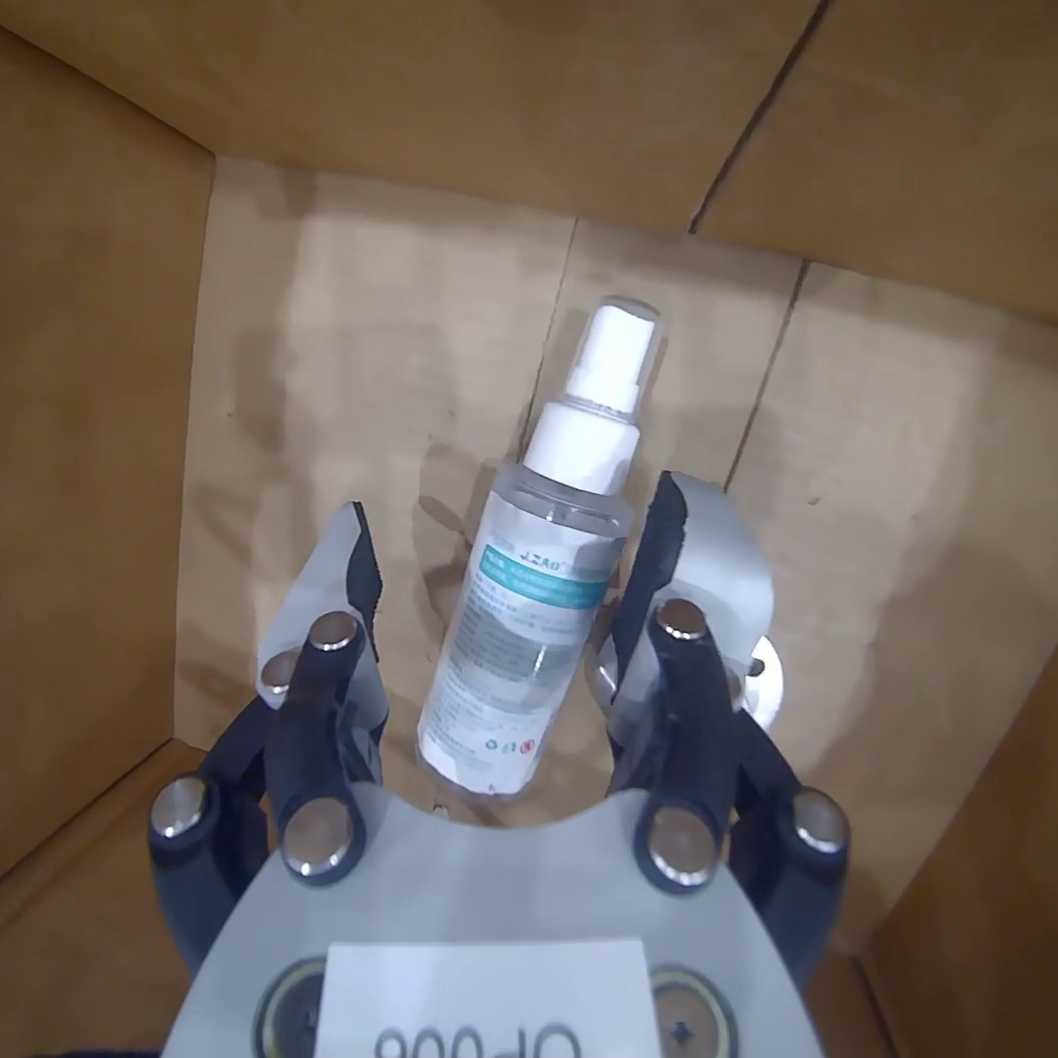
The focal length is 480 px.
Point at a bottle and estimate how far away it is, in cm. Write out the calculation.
Position in the image: (557, 519)
Endpoints: (480, 523), (613, 569)
Size in pixels = √((613 - 480)² + (569 - 523)²) = 141 px
True size ≈ 3.6 cm
Depth = focal length × true size / size in pixels = 480 × 3.6 / 141 = 12.3 cm
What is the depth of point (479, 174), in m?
0.122
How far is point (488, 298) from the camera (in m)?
0.141
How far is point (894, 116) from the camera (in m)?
0.067
